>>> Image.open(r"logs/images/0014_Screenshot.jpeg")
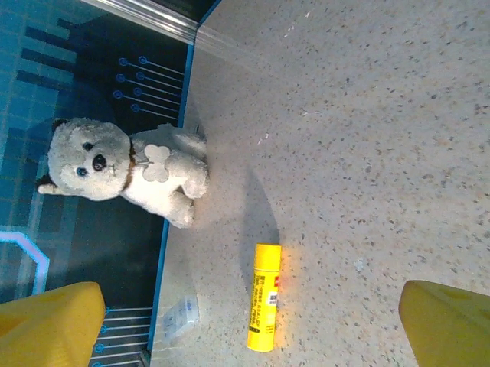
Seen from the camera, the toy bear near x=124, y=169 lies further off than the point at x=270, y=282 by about 12.0 centimetres.
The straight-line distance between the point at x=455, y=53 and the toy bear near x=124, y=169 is 36.6 centimetres.
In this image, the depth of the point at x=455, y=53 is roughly 18.2 centimetres.
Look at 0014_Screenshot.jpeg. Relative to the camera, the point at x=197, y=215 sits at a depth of 49.0 centimetres.
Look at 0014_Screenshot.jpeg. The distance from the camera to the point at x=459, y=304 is 7.3 centimetres.
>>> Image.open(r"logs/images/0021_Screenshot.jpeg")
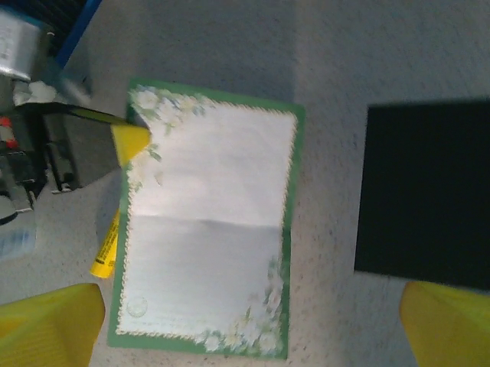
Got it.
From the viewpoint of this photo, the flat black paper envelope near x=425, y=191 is 27.2 centimetres away.
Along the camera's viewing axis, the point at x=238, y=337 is 28.2 centimetres out.
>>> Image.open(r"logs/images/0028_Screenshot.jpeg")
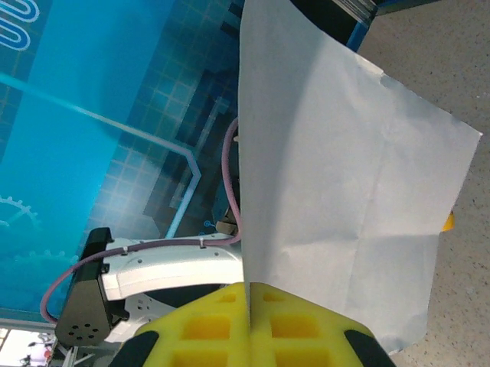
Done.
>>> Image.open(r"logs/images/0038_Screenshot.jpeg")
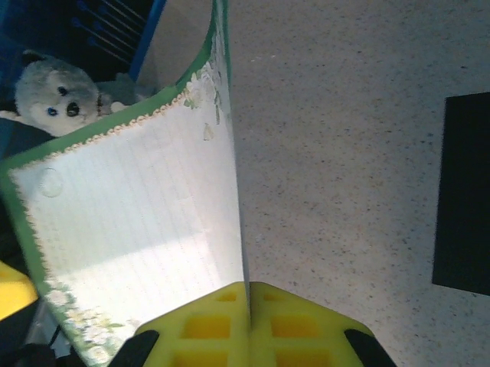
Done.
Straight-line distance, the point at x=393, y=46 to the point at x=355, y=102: 7.1 centimetres.
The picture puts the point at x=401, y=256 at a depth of 27.9 centimetres.
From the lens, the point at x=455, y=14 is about 29.7 centimetres away.
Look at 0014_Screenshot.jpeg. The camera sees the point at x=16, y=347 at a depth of 6.2 centimetres.
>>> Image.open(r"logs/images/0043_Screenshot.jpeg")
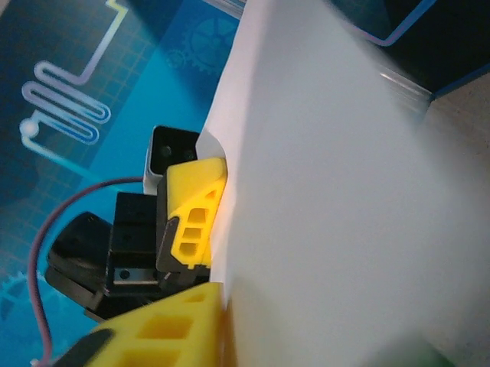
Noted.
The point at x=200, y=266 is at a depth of 17.6 centimetres.
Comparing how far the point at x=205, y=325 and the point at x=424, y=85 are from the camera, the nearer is the point at x=205, y=325.
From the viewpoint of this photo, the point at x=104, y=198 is 64.1 centimetres away.
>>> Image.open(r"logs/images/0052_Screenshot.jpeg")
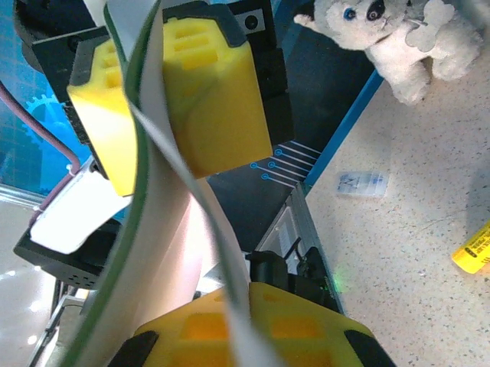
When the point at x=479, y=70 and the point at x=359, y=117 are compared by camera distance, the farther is the point at x=359, y=117.
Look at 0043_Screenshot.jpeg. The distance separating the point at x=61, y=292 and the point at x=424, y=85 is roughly 76.2 centimetres.
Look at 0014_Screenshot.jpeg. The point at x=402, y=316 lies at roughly 9.4 centimetres from the camera.
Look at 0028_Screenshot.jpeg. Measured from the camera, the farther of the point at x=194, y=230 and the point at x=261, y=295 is the point at x=194, y=230.
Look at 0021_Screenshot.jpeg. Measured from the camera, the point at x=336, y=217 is 29.8 centimetres away.
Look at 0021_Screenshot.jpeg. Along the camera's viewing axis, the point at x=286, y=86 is 37.2 centimetres out.
